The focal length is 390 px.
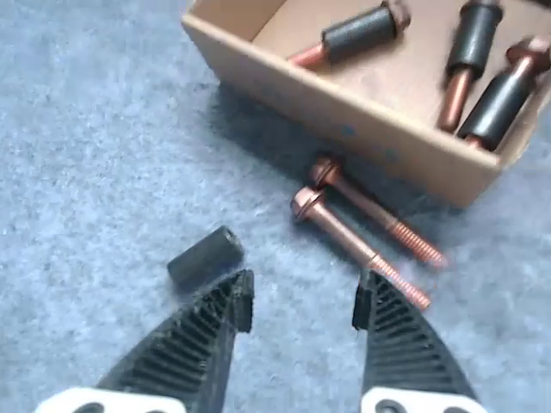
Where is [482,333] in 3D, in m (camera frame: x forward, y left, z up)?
(0.159, -0.080, -0.052)

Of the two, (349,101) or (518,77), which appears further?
(518,77)

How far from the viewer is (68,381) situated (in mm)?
191

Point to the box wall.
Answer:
[343, 120]

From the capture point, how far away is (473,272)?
167 mm

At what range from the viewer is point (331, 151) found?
0.198 meters

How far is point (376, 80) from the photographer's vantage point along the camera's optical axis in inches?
8.03

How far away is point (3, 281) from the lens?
21.6 centimetres

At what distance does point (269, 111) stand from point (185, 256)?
0.091 metres

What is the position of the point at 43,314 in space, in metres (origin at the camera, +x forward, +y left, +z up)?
(0.205, 0.127, -0.057)

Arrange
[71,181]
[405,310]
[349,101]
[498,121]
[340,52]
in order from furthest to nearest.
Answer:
[71,181] → [340,52] → [498,121] → [349,101] → [405,310]

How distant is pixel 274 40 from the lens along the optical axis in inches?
8.92

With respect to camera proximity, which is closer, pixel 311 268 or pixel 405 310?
pixel 405 310

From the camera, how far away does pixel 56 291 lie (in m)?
0.207

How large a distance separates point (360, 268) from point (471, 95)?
10.2 centimetres

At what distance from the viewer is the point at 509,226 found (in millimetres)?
170

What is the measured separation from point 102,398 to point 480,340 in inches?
5.68

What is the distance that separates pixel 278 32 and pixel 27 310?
0.681 feet
